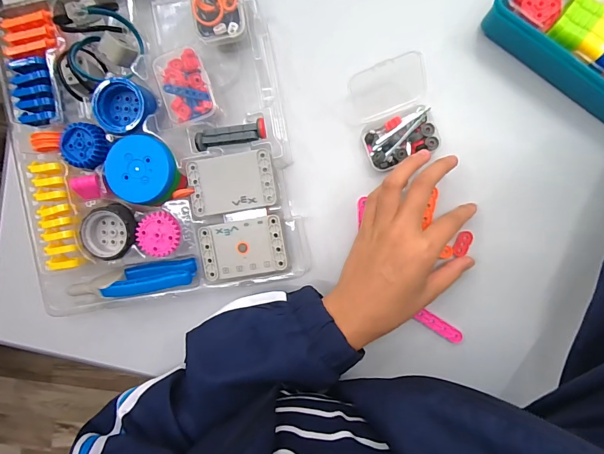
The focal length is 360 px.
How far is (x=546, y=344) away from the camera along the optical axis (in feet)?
1.098

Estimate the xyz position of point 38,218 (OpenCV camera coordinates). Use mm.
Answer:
(-241, -8, 331)

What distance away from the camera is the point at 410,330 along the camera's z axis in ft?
1.165

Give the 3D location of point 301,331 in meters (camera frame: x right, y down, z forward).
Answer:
(-0.001, 0.084, 0.290)

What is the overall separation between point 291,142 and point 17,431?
1276 mm

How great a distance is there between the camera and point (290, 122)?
350 millimetres

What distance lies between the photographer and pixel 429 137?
324mm

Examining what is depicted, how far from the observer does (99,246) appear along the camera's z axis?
33.6 cm

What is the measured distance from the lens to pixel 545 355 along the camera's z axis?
0.333 metres

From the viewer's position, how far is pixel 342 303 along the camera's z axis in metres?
0.297

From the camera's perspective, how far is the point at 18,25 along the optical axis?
0.333 metres

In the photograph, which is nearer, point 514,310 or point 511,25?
point 511,25

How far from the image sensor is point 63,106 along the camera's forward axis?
34.3 centimetres

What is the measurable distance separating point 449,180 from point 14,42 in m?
0.420

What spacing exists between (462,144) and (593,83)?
104 mm

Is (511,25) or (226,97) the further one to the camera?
(226,97)

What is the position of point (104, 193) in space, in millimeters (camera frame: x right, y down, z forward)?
(-183, -31, 335)

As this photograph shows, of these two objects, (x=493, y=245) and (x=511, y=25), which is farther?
(x=493, y=245)

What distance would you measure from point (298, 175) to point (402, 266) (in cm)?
13.5

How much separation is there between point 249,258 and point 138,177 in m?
0.124

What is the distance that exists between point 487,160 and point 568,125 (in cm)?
7.3
